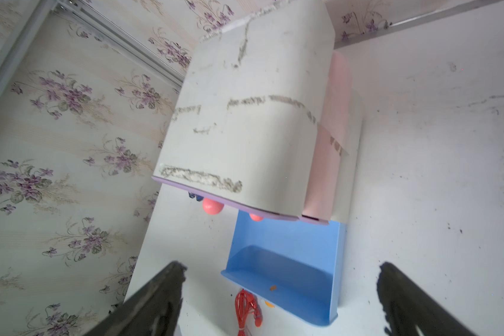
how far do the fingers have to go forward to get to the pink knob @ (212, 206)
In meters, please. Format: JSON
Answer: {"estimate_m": 0.106}
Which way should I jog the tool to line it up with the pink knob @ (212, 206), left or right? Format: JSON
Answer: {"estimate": "left"}
